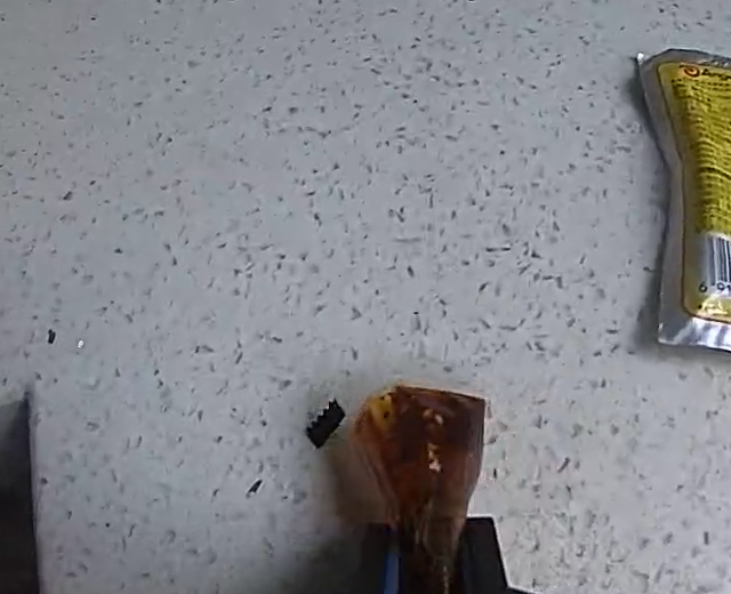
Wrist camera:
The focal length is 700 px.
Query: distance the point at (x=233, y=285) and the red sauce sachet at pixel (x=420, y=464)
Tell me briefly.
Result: ~7 centimetres
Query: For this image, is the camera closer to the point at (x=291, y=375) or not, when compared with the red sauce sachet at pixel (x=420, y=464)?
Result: No
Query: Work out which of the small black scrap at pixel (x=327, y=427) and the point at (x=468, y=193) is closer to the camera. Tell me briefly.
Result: Should be the small black scrap at pixel (x=327, y=427).
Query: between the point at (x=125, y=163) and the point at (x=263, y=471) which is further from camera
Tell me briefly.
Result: The point at (x=125, y=163), by depth.
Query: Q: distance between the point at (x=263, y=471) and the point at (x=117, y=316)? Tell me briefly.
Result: Around 6 centimetres.
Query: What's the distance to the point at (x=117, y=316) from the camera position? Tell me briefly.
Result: That's 16 centimetres.
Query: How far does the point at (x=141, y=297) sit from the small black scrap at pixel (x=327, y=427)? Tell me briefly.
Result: About 6 centimetres, straight-line.
